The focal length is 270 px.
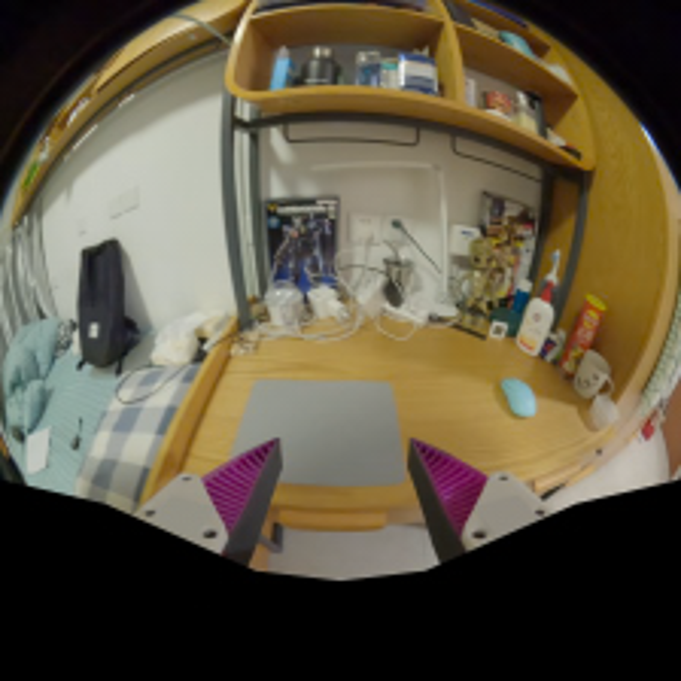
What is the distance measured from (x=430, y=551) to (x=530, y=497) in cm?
107.8

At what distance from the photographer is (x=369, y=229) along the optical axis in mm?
698

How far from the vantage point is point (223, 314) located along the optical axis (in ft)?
2.655

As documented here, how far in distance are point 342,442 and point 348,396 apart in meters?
0.099

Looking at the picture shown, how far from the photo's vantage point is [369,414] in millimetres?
439

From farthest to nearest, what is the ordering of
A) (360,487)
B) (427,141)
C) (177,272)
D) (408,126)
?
(177,272)
(427,141)
(408,126)
(360,487)

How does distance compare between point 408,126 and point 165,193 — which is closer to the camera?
point 408,126

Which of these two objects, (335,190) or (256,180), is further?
(335,190)

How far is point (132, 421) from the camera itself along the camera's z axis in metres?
0.417

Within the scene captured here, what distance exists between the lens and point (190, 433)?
14.92 inches

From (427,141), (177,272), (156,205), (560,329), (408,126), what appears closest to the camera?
(408,126)

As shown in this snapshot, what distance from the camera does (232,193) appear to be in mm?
453

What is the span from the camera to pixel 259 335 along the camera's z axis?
0.623m

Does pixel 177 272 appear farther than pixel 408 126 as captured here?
Yes

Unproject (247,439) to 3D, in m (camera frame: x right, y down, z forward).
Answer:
(-0.151, 0.161, 0.391)

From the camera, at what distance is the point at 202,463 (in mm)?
345

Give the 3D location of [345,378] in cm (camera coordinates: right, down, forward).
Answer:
(0.8, 7.6, 51.6)

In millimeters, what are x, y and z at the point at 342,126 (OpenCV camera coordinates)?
(2, -556, 524)

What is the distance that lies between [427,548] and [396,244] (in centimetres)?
112.4

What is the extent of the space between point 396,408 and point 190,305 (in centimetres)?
80.5

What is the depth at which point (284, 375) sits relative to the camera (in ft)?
1.710

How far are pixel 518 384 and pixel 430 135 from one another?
25.96 inches

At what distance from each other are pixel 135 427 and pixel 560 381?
98.1cm
